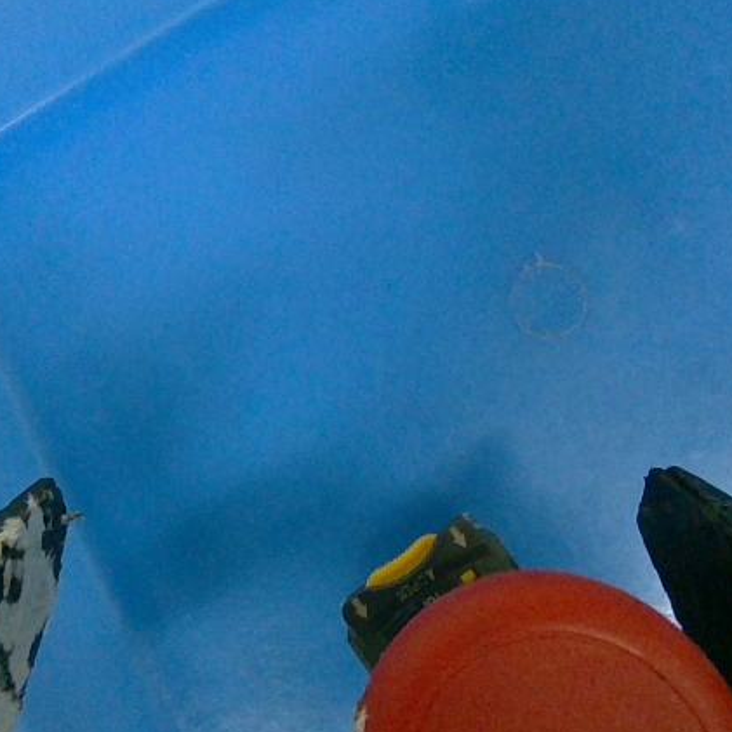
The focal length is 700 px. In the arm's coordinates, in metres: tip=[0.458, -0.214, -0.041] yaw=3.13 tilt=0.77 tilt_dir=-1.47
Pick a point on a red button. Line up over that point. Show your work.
Red button: pixel (552, 668)
Where the gripper would land: (369, 504)
Offset right in the image ≈ 0.018 m
Offset up in the image ≈ -0.017 m
Image right, in the arm's axes = (cos(yaw), sin(yaw)) = (cos(3.13), sin(3.13)) = (-1.000, 0.012)
Image up, in the arm's axes = (-sin(yaw), cos(yaw)) = (-0.012, -1.000)
Move = offset right · image right + offset up · image up = 0.018 · (-1.000, 0.012) + (-0.017) · (-0.012, -1.000) = (-0.018, 0.017) m
Target = tip + move = (0.458, -0.214) + (-0.018, 0.017) = (0.440, -0.197) m
Distance to move = √((-0.018)² + 0.017²) = 0.025 m
Lined up before moving (within 0.02 m)? 0.025 ≥ 0.02, so no
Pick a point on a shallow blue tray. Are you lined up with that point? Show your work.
Shallow blue tray: pixel (246, 256)
Where the gripper would land: (369, 504)
Offset right in the image ≈ -0.025 m
Offset up in the image ≈ 0.054 m
Image right, in the arm's axes = (cos(yaw), sin(yaw)) = (cos(3.13), sin(3.13)) = (-1.000, 0.012)
Image up, in the arm's axes = (-sin(yaw), cos(yaw)) = (-0.012, -1.000)
Move = offset right · image right + offset up · image up = -0.025 · (-1.000, 0.012) + 0.054 · (-0.012, -1.000) = (0.024, -0.054) m
Target = tip + move = (0.458, -0.214) + (0.024, -0.054) = (0.482, -0.268) m
Distance to move = √(0.024² + (-0.054)²) = 0.059 m
Lined up (within 0.02 m)? 0.059 ≥ 0.02, so no
